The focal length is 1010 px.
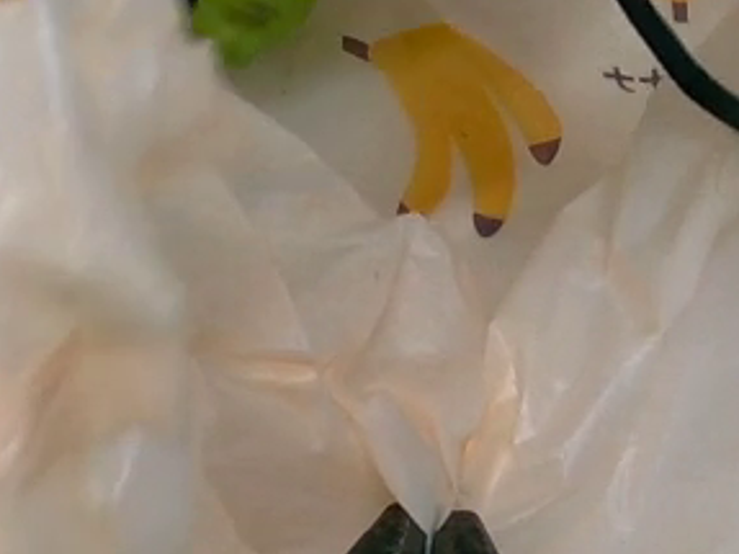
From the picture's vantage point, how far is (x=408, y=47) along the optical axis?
24.7 centimetres

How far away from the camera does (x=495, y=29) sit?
24.7 centimetres

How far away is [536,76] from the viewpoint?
24.4 centimetres

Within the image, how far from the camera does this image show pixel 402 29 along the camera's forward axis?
0.248 metres

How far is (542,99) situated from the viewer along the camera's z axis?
242 mm
